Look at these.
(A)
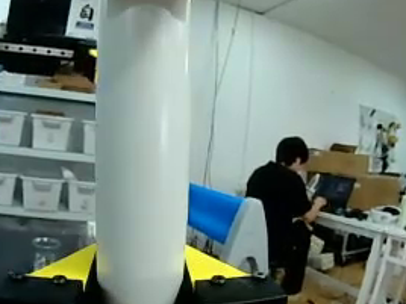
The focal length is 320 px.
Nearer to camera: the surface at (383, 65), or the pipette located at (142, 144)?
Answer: pipette located at (142, 144)
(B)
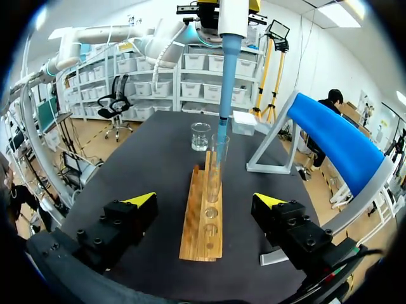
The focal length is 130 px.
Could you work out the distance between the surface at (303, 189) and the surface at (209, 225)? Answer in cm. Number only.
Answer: 35
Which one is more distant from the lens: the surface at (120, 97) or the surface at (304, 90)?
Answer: surface at (304, 90)
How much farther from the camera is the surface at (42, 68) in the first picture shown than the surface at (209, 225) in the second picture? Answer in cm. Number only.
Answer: 13
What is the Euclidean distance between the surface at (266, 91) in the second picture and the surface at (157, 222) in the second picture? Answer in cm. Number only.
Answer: 242
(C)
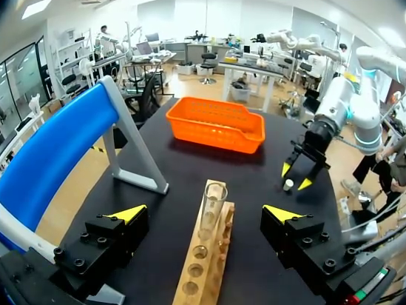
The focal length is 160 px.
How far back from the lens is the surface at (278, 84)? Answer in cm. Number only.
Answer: 342
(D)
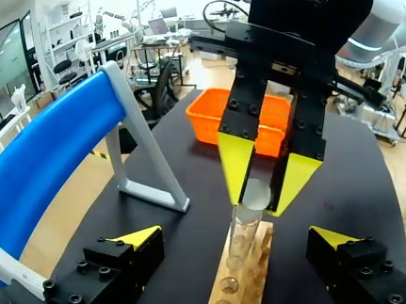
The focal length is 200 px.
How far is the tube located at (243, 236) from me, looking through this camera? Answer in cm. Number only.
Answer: 13
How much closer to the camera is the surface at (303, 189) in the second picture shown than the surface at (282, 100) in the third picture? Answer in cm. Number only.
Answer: 210
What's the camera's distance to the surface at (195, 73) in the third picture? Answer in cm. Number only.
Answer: 347
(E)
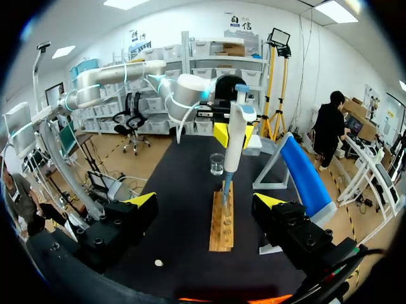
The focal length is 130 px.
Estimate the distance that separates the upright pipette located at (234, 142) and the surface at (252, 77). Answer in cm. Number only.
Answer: 180
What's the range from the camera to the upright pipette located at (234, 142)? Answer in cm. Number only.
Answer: 20
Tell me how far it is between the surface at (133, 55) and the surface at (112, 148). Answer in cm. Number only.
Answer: 196
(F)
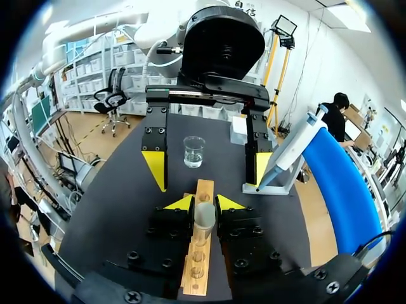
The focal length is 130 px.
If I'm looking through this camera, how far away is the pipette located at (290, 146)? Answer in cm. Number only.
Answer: 21
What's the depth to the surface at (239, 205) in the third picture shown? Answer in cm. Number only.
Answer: 34
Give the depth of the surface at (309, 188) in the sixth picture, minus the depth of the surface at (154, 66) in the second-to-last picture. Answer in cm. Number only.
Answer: 75
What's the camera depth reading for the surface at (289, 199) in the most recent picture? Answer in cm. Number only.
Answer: 35
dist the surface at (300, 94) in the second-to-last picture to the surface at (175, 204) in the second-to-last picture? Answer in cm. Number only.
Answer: 271
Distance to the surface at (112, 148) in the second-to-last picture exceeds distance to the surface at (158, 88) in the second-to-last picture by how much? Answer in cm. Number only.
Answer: 161
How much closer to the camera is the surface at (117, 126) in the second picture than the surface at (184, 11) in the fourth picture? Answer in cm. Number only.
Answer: 272
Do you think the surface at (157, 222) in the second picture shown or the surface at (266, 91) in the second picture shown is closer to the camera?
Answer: surface at (157, 222) in the second picture shown
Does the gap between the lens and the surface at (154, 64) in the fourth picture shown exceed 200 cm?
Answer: yes
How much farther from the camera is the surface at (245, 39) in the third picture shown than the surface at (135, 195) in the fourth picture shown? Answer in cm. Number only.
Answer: 326
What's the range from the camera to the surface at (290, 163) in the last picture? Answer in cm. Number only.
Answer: 22
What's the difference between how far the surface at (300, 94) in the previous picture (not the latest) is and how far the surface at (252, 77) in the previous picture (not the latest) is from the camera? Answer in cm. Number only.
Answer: 35
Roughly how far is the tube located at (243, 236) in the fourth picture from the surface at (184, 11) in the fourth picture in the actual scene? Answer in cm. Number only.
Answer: 598
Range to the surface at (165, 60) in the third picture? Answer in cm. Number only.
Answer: 163
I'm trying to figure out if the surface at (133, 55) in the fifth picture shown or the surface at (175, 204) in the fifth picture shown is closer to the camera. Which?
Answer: surface at (175, 204) in the fifth picture shown
